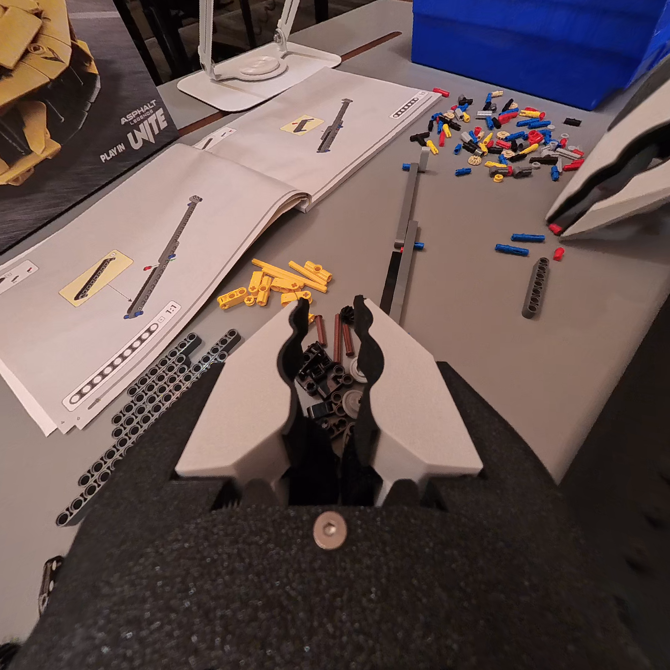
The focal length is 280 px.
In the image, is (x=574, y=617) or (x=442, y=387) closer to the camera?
(x=574, y=617)

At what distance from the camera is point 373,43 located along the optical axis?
1.576 feet

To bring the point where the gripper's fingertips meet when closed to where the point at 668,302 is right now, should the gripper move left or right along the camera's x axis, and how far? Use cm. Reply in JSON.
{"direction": "right", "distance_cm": 22.5}

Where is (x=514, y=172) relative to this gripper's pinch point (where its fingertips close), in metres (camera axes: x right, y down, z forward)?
(0.174, -0.143, 0.120)

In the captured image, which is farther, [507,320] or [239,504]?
[507,320]

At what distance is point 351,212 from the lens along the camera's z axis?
265 mm

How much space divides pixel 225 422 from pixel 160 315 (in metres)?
0.179

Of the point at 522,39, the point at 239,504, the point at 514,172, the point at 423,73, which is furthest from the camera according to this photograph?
the point at 423,73

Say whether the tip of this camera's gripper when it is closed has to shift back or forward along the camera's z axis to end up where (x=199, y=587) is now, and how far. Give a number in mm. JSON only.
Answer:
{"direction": "back", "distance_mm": 110}

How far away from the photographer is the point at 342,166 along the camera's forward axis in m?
0.294

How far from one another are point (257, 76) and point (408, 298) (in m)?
0.445

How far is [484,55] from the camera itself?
361 mm

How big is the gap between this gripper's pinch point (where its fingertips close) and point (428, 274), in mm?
107

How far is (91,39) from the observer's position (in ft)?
0.843

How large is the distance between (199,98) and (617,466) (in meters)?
0.586

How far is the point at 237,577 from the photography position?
0.145ft

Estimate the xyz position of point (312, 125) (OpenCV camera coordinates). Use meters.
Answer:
(-0.027, -0.254, 0.342)

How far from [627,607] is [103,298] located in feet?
1.143

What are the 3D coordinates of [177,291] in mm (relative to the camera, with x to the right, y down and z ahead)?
(-125, -34, 223)

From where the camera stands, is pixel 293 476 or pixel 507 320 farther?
pixel 507 320

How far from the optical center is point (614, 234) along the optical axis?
0.230m

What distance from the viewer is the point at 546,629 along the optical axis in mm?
40

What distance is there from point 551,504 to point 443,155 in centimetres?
34.0

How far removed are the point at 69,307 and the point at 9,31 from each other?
21.7 cm

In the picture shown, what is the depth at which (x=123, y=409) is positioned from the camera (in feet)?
0.568

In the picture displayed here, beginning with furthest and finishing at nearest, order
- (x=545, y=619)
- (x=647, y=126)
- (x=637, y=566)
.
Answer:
1. (x=647, y=126)
2. (x=637, y=566)
3. (x=545, y=619)

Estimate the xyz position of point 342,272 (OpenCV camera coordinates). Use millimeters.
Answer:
(6, -51, 229)
